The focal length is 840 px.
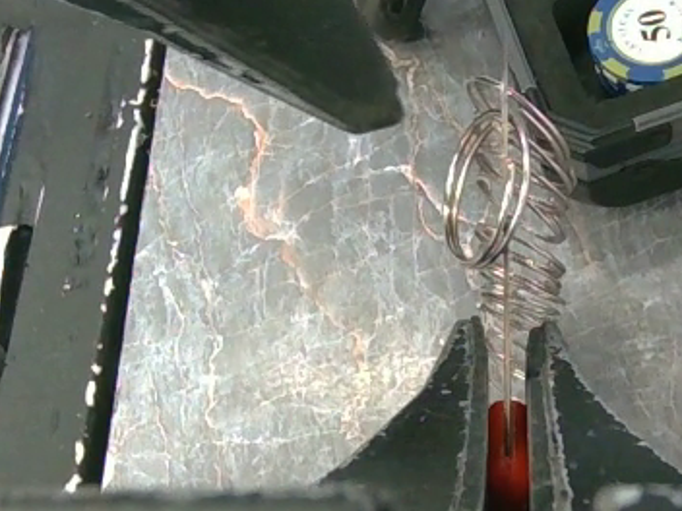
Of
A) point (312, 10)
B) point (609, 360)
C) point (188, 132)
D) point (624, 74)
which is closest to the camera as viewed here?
point (312, 10)

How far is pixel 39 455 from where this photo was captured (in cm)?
32.2

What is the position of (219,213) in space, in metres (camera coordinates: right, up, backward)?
(-0.044, 0.016, -0.336)

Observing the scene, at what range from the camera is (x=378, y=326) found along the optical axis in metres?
0.291

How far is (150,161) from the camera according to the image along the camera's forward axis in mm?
359

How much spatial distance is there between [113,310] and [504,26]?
18.2 cm

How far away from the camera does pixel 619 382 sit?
25.2 cm

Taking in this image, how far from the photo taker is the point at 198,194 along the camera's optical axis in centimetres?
34.4

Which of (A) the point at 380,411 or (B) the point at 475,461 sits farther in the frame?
(A) the point at 380,411

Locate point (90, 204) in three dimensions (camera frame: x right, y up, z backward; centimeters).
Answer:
(-9.7, 2.1, -36.1)

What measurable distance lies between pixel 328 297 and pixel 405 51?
0.105m

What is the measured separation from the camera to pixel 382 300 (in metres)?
0.295

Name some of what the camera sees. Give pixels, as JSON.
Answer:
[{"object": "keyring", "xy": [502, 190]}]

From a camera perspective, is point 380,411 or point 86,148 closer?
point 380,411

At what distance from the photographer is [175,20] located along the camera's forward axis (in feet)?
0.454

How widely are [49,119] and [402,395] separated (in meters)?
0.207

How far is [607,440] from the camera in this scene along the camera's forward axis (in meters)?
0.088

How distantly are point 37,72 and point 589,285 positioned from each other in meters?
0.266
